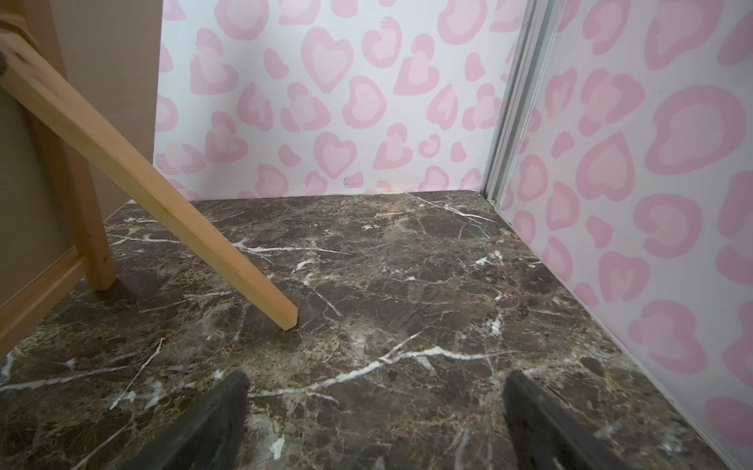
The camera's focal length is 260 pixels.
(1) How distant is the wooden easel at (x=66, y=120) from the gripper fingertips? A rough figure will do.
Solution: Around 8 in to the wooden easel at (x=66, y=120).
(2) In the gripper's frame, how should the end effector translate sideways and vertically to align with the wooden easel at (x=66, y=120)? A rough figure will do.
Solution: The gripper should go 6 in to the left and 3 in up.
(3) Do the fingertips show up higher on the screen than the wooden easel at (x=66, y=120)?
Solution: No.
